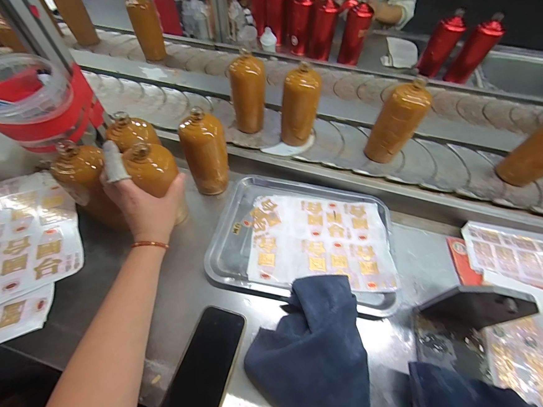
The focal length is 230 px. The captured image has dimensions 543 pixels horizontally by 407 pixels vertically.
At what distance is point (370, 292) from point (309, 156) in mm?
331

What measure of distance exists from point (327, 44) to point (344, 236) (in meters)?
0.79

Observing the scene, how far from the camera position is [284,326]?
1.166 ft

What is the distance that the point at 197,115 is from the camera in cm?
41.9

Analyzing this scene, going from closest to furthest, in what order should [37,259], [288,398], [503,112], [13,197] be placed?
[288,398], [37,259], [13,197], [503,112]

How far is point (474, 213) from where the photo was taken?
515 millimetres

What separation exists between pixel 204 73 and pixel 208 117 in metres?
0.44

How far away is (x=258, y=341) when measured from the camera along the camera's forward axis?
1.158 feet

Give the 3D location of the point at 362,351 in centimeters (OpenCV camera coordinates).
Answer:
(13.5, 22.0, 34.8)

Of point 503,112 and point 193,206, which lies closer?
point 193,206

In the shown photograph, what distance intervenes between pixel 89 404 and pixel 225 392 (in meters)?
0.17

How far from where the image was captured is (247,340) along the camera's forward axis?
1.202 ft

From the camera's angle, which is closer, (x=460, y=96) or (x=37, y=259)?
(x=37, y=259)

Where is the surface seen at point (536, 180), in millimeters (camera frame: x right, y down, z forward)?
(661, -56, 584)

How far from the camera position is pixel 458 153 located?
0.61 meters

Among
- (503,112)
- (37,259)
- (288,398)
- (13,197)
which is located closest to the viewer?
(288,398)

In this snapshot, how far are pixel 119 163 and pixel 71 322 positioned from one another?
27.9 cm

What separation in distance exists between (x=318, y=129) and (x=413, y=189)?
28.3 cm

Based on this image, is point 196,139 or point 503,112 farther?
point 503,112

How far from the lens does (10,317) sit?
1.029 feet

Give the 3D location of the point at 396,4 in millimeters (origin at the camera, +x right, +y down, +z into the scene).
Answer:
(543, -865, 1020)

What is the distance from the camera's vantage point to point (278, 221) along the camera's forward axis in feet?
1.64

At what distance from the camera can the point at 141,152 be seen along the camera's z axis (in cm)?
35.3
